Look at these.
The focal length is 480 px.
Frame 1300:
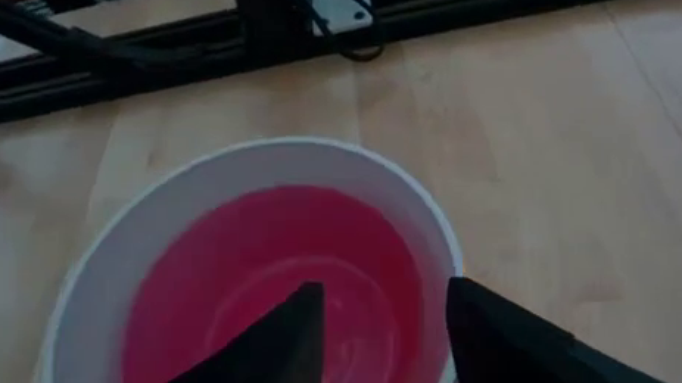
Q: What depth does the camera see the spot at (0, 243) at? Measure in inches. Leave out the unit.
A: 12.6
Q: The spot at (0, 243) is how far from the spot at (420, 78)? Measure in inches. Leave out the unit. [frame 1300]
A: 12.0
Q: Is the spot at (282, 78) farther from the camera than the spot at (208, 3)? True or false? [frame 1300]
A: false
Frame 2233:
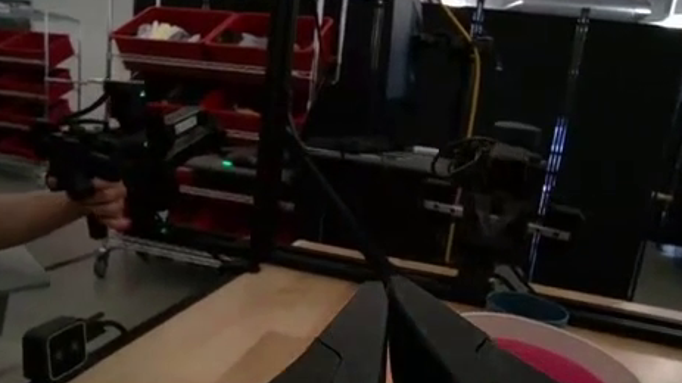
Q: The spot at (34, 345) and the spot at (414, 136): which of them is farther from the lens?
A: spot at (414, 136)
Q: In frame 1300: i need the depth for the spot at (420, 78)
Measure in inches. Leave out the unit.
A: 12.5
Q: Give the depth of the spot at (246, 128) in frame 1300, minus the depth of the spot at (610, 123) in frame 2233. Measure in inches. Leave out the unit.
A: -81.9
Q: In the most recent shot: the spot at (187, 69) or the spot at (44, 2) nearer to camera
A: spot at (187, 69)
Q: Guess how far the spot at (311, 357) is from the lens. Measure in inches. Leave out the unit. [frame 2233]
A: 2.7
